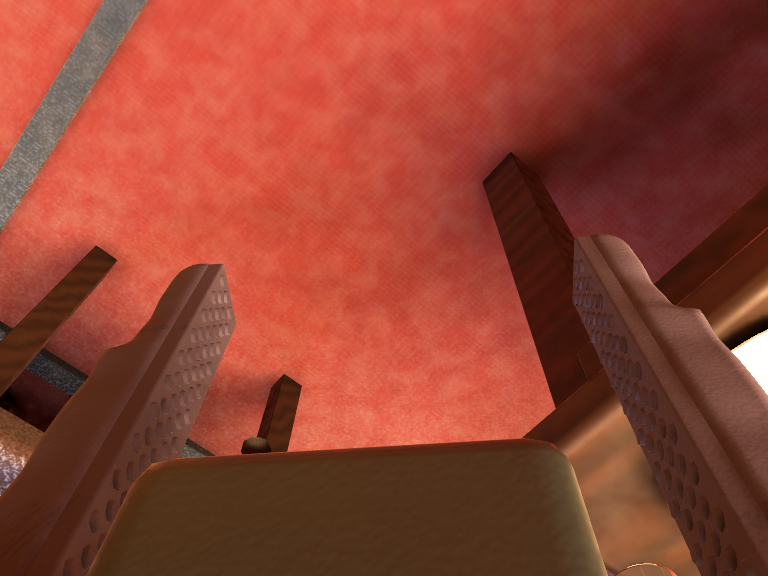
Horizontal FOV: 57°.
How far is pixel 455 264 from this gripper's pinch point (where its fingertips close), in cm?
111.8

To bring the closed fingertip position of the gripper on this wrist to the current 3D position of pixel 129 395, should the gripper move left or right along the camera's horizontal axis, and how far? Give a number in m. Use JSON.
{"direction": "left", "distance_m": 0.046}

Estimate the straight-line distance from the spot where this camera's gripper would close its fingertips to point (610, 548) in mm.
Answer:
468

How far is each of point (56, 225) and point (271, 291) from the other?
1.297ft

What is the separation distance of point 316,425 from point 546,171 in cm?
67.5

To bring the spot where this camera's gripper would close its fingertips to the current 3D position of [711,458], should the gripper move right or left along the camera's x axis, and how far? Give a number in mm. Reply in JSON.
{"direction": "right", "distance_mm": 39}

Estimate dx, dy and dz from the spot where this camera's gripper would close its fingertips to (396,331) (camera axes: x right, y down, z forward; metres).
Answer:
(0.020, 0.084, 1.175)

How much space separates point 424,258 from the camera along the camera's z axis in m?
1.275

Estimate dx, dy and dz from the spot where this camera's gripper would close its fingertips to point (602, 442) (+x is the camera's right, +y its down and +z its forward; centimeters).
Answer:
(15.3, 11.2, 34.0)

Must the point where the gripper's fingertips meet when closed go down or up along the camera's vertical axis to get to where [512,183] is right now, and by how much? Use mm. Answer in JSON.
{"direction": "up", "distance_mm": 157}

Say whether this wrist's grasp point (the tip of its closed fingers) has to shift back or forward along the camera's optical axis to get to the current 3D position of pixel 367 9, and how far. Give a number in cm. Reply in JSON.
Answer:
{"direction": "forward", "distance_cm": 92.4}

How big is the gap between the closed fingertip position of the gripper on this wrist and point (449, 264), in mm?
1117

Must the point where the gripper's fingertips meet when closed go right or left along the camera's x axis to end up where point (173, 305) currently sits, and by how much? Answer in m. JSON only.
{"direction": "left", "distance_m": 0.047}

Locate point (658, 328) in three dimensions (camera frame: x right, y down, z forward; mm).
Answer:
(47, 7, 121)

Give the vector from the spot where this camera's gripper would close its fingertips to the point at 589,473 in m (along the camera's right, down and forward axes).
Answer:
(0.147, 0.137, 0.352)

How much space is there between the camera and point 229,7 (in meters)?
1.096

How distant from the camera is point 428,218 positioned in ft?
4.073

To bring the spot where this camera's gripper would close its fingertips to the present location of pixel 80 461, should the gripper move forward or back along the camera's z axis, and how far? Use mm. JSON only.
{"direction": "back", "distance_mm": 65}

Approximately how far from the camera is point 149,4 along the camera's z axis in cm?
109.7

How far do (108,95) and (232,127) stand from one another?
0.672 feet
